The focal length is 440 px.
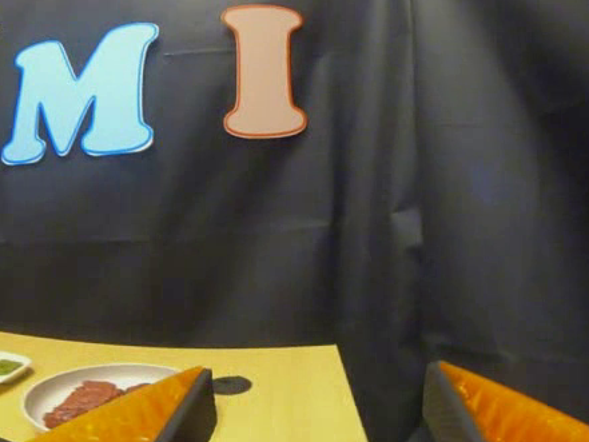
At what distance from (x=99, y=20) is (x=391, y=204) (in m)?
0.650

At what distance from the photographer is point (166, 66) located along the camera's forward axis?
67.2cm

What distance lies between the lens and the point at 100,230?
2.279ft

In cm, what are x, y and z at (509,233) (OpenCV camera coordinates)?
(31.1, 2.3, 58.3)

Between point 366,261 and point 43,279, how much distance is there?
57.7cm

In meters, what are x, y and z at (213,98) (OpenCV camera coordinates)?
(-0.135, -0.226, 0.676)

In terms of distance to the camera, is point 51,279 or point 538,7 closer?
point 538,7

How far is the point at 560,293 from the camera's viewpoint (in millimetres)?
527

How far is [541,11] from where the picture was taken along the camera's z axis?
0.502 meters

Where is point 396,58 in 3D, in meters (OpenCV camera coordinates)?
(0.160, -0.299, 0.643)

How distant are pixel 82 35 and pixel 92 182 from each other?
0.318 metres

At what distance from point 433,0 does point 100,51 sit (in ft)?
1.890

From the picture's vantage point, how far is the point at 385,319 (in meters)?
0.701

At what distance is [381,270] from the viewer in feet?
2.284

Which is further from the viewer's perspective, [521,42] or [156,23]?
[156,23]

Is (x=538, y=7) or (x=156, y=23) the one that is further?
(x=156, y=23)

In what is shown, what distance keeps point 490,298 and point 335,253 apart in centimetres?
25.7

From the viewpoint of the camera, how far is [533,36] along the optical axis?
53.6cm

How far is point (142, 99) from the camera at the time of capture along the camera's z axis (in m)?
0.677

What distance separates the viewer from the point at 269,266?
692 mm

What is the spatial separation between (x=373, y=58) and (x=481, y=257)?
0.393 meters
